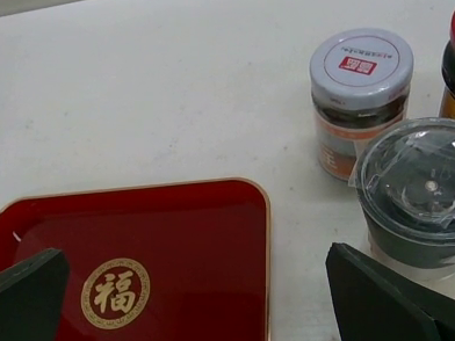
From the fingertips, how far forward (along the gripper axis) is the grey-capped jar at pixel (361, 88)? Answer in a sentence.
Projected onto the approach axis, the distance from the fingertips to the grey-capped jar at pixel (361, 88) comes to 138 mm.

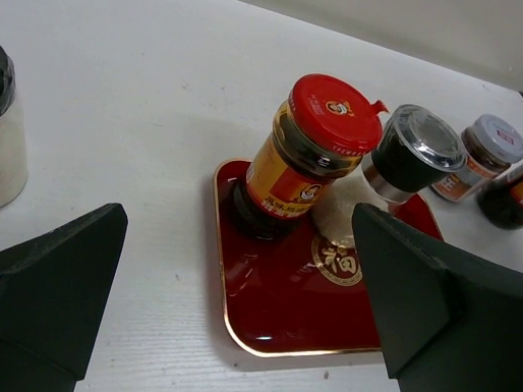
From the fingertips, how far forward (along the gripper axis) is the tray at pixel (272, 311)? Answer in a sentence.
Projected onto the approach axis, the distance from the fingertips to the tray at pixel (272, 311) comes to 26 mm.

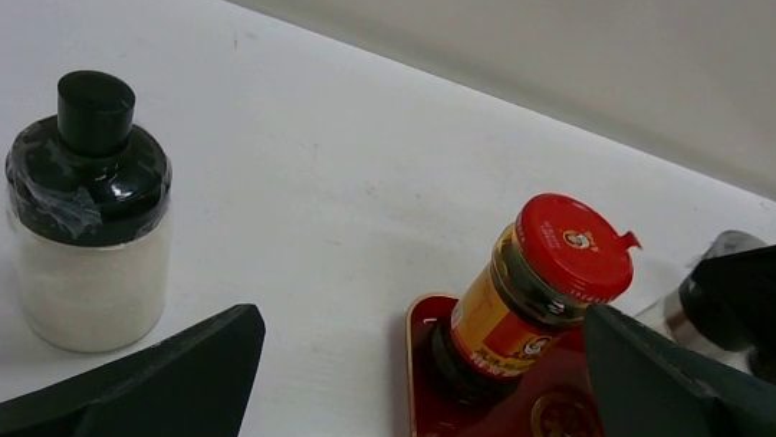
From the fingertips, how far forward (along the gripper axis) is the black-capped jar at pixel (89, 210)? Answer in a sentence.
Projected onto the approach axis, the distance from the fingertips to the black-capped jar at pixel (89, 210) comes to 66 mm.

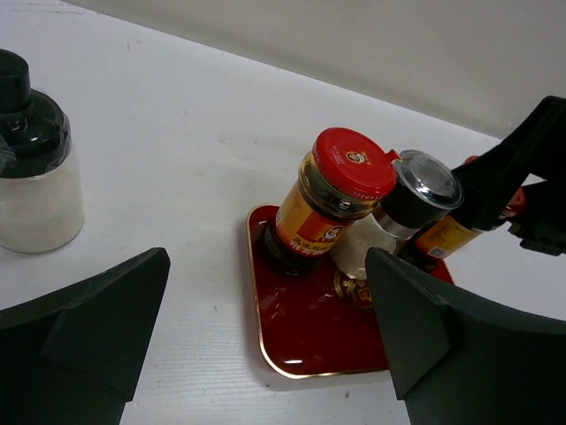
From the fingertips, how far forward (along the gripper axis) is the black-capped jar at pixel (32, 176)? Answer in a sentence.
Projected onto the approach axis, the distance from the fingertips to the black-capped jar at pixel (32, 176) comes to 66 mm.

